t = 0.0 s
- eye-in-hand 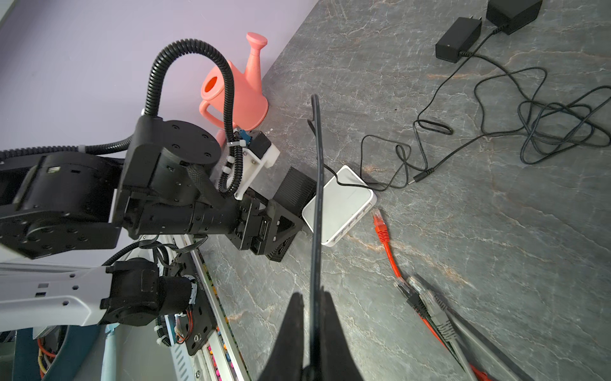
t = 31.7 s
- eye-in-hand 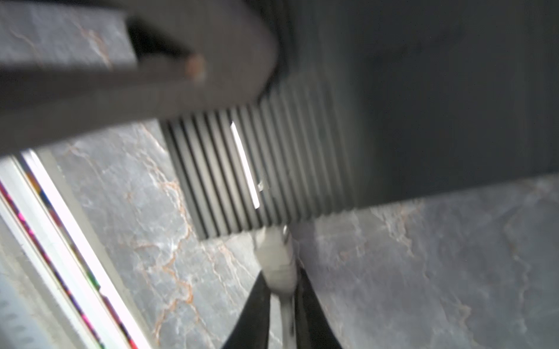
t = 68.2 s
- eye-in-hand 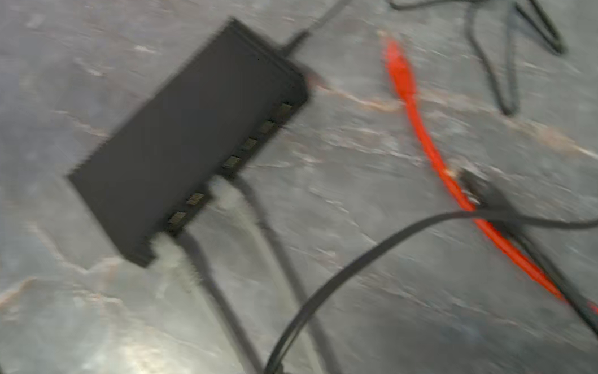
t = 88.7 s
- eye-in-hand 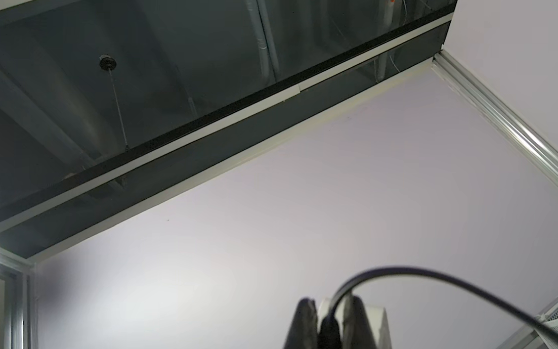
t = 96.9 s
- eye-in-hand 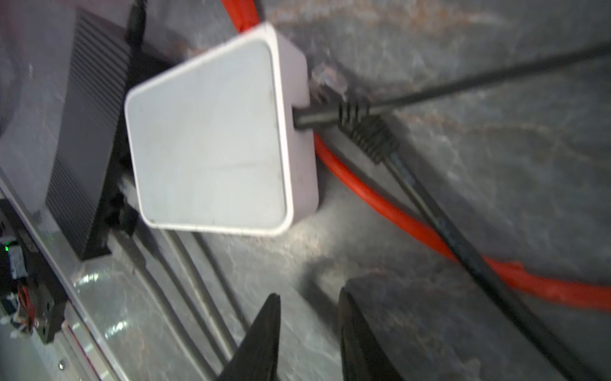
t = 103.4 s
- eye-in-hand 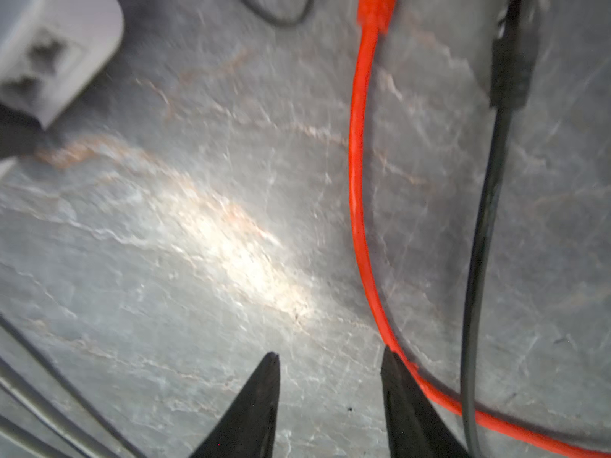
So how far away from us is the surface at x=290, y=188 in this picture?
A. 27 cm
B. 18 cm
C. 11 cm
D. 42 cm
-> C. 11 cm
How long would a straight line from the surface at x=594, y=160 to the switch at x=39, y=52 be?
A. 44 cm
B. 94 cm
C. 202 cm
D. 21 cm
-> D. 21 cm
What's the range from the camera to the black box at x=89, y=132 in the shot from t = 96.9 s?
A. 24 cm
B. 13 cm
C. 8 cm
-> B. 13 cm
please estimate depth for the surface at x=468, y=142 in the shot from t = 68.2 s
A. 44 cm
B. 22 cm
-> B. 22 cm
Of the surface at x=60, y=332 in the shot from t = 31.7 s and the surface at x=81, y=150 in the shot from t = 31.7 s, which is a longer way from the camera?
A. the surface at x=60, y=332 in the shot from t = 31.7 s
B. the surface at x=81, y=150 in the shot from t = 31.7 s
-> A. the surface at x=60, y=332 in the shot from t = 31.7 s
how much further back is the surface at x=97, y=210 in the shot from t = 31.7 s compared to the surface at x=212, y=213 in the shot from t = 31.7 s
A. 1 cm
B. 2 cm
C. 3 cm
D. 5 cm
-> D. 5 cm
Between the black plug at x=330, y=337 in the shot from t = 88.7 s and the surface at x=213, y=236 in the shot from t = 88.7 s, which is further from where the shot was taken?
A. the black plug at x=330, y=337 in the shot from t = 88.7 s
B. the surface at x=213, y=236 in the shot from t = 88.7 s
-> B. the surface at x=213, y=236 in the shot from t = 88.7 s
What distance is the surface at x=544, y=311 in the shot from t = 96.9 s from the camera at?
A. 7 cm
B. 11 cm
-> A. 7 cm
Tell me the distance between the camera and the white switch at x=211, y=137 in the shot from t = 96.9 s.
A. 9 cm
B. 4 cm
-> A. 9 cm
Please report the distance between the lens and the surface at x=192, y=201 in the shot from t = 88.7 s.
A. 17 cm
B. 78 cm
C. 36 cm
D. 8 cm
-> B. 78 cm
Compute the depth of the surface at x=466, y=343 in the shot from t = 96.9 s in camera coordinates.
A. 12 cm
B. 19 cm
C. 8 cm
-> C. 8 cm
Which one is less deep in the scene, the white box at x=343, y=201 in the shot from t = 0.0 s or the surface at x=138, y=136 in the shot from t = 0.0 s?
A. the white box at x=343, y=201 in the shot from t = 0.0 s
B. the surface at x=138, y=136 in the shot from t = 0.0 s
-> B. the surface at x=138, y=136 in the shot from t = 0.0 s
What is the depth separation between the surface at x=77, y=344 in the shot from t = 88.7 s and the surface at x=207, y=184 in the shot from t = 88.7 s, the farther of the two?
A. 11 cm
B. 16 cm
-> A. 11 cm
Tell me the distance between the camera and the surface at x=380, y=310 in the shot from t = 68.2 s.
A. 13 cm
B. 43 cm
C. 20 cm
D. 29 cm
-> C. 20 cm
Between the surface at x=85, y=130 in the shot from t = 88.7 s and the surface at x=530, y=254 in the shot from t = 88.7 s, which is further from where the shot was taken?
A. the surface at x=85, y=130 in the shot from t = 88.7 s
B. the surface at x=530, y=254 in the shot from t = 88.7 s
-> A. the surface at x=85, y=130 in the shot from t = 88.7 s
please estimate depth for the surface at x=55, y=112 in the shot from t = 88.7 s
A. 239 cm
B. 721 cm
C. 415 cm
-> A. 239 cm
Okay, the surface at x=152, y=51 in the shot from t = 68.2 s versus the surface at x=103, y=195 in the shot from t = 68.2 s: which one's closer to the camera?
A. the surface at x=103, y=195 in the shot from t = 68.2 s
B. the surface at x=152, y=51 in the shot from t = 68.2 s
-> A. the surface at x=103, y=195 in the shot from t = 68.2 s
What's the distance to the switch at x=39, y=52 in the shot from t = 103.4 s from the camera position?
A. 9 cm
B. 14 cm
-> A. 9 cm
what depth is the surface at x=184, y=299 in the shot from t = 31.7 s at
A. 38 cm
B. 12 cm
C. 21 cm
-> B. 12 cm
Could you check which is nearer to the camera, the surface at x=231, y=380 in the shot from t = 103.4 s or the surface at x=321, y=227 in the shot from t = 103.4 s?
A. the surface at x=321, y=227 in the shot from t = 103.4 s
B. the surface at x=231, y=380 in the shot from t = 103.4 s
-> A. the surface at x=321, y=227 in the shot from t = 103.4 s
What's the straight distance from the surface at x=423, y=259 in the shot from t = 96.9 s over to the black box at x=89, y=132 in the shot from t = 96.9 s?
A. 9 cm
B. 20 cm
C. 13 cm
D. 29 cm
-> B. 20 cm
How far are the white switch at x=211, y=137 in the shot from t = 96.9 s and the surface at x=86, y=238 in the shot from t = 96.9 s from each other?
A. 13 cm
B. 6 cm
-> A. 13 cm
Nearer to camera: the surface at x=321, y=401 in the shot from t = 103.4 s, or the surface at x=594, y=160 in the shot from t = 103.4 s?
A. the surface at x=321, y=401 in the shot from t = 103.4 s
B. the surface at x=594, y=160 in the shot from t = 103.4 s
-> B. the surface at x=594, y=160 in the shot from t = 103.4 s
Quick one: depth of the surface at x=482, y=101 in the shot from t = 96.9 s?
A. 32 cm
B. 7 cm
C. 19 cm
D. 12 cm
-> B. 7 cm
